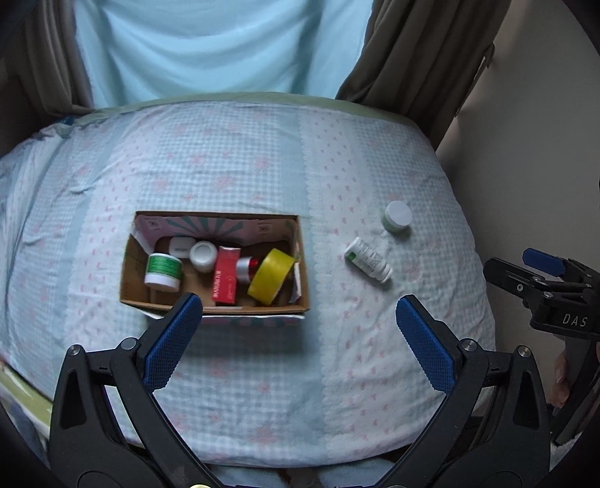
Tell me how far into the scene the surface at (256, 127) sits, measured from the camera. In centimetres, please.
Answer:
61.6
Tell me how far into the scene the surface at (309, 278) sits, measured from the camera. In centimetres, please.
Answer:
45.7
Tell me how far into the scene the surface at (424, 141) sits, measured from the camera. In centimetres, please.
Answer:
73.7
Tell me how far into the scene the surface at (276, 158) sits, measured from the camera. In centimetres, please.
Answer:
57.5
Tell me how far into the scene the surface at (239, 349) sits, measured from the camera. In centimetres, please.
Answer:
36.7
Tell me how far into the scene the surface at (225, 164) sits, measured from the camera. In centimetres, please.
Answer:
54.4
